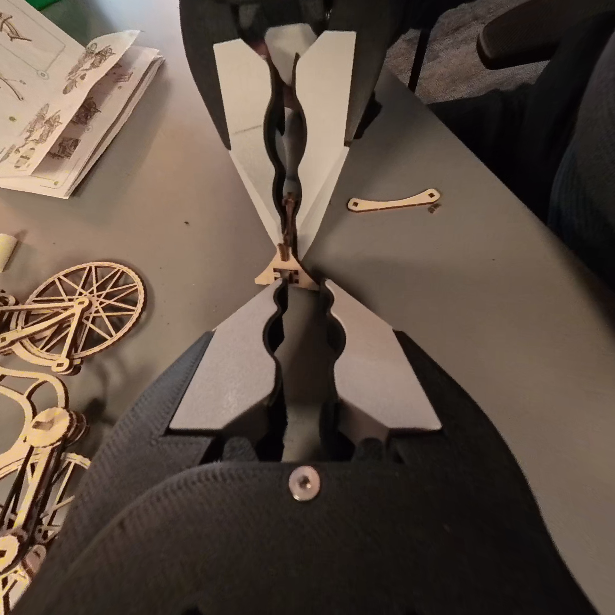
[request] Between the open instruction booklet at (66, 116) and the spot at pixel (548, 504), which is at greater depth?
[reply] The open instruction booklet at (66, 116).
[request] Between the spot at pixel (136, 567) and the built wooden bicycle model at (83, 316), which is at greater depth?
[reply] The built wooden bicycle model at (83, 316).
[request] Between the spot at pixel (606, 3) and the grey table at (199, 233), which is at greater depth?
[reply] The spot at pixel (606, 3).
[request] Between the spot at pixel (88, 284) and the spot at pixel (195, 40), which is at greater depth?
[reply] The spot at pixel (88, 284).
